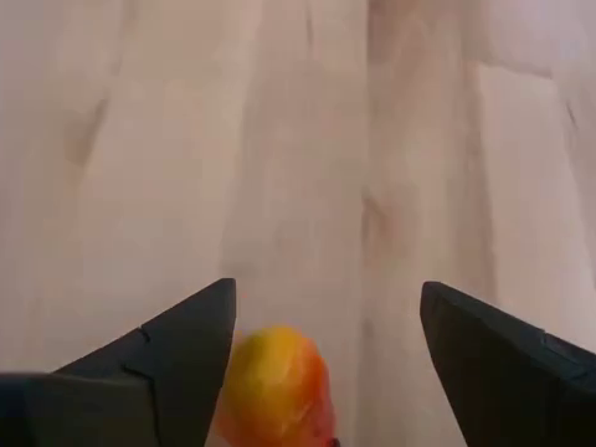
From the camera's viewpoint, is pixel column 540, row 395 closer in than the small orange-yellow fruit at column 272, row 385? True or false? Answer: true
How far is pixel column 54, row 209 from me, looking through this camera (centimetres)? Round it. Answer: Approximately 12 cm.
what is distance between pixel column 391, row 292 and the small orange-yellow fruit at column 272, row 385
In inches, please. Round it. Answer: Just about 2 in.
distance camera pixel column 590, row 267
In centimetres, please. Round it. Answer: Looks like 15 cm.
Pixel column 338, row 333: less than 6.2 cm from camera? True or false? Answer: false
